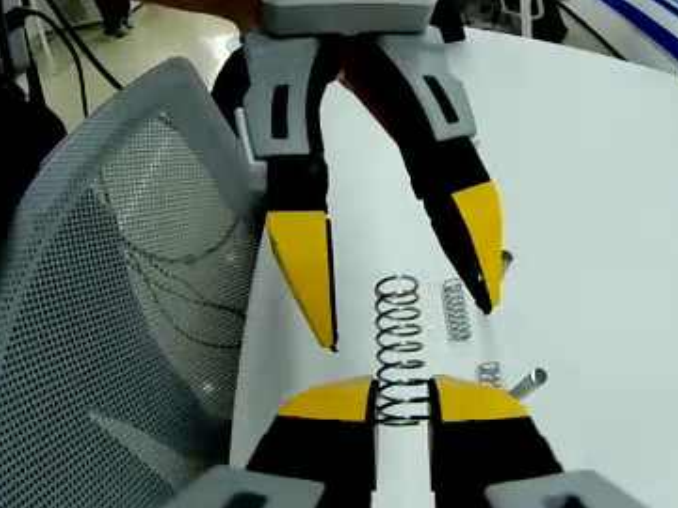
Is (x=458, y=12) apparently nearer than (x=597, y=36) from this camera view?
Yes

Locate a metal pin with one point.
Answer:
(522,384)

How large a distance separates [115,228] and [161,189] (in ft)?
0.181

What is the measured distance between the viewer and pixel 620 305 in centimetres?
30.8

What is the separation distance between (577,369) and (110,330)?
1.151ft

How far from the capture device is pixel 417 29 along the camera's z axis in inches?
6.14

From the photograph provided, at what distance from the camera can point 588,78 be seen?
0.600m

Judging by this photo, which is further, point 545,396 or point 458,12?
point 458,12

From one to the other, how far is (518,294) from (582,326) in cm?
6.7

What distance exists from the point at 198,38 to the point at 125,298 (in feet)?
9.223

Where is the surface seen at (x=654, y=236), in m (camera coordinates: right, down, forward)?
(0.365, -0.007, 0.359)

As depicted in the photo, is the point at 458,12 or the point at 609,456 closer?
the point at 609,456

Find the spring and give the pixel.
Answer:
(400, 345)

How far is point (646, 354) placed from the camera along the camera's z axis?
0.274m

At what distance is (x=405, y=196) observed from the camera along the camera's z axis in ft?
1.289

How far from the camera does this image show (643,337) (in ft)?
0.934

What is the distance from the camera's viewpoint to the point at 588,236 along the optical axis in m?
0.361

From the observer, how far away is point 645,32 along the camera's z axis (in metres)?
2.088

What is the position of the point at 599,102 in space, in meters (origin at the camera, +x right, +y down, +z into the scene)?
(0.448, -0.254, 0.543)
